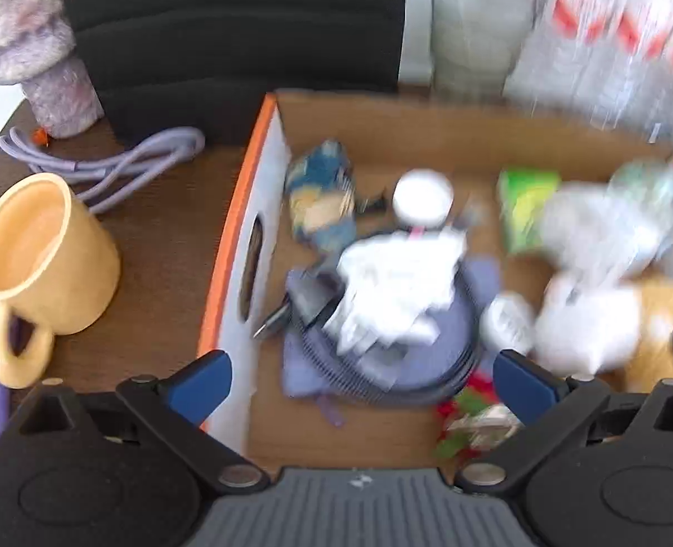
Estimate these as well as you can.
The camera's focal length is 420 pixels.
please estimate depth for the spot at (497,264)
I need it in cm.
27.9 cm
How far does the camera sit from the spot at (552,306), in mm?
218 mm
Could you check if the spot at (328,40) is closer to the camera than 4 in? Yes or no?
no
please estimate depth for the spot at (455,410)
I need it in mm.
210 mm
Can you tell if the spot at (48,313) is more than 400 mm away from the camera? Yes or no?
no
